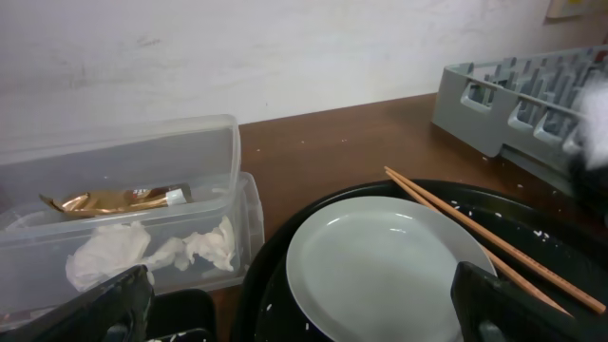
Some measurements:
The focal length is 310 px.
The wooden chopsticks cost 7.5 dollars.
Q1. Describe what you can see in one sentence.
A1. A white dish and a pair of wooden chopsticks sit on a round black tray on a brown table, with clear plastic containers holding a gold packet and crumpled white material to the left and a grey rack at the right.

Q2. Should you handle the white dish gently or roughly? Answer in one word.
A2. Gently

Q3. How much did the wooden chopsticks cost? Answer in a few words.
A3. 7.5 dollars

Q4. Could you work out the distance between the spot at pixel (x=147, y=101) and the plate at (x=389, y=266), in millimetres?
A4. 487 mm.

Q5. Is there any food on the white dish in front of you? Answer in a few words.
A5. No, it's empty.

